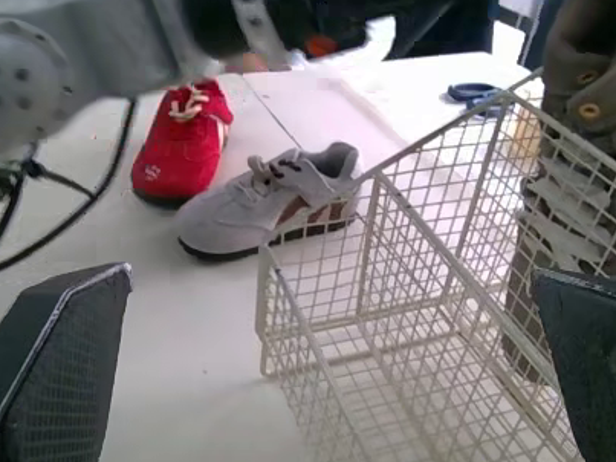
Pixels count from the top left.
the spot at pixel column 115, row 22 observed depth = 23 cm
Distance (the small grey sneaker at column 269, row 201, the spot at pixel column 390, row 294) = 13 cm
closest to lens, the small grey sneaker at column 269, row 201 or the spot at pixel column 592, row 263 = the spot at pixel column 592, row 263
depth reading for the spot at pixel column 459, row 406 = 37 cm
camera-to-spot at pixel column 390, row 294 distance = 39 cm
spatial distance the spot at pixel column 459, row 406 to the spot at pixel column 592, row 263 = 13 cm
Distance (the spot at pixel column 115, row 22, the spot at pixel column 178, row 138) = 30 cm
